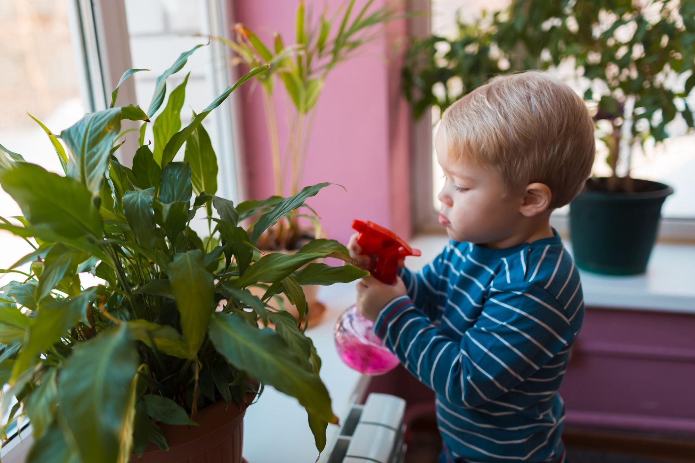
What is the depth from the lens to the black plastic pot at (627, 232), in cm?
151.0
